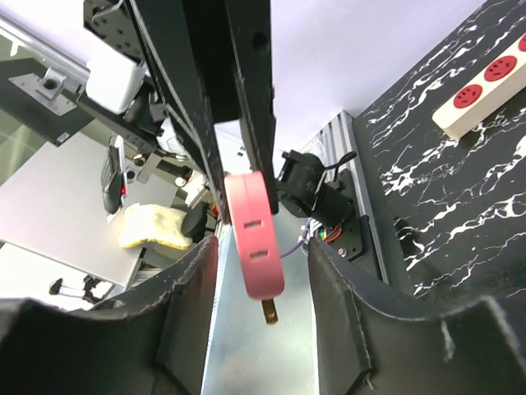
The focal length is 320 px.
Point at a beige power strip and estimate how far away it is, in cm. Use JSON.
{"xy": [503, 78], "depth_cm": 39.2}
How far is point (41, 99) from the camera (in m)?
0.72
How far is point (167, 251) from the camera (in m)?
2.45
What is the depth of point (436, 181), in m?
0.44
